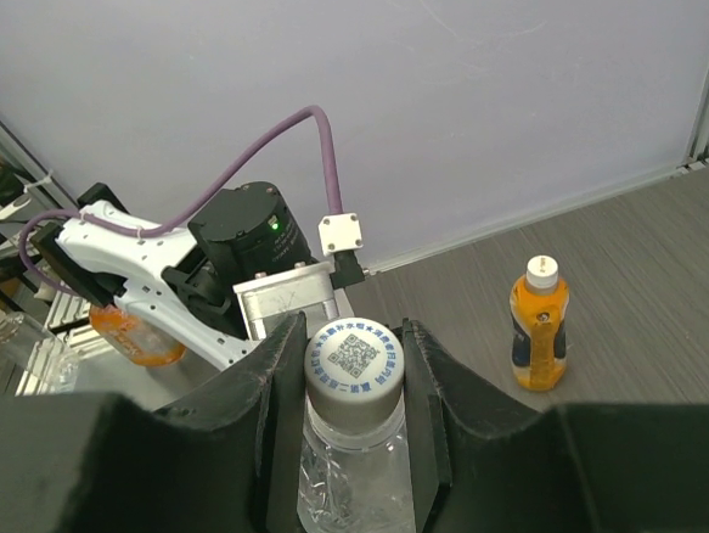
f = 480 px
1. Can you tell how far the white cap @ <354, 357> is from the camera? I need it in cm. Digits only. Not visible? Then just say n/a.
12.7
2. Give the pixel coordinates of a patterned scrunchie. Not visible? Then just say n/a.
n/a
